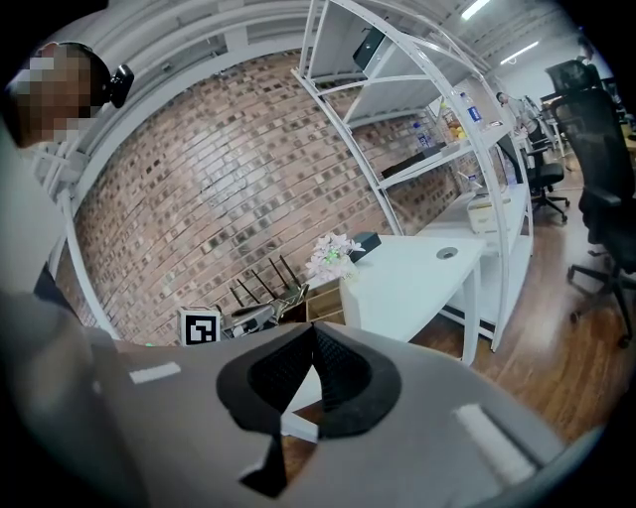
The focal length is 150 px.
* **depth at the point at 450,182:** 0.948 m
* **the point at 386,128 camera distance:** 0.808 m
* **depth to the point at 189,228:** 0.669 m
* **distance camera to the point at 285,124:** 0.701 m
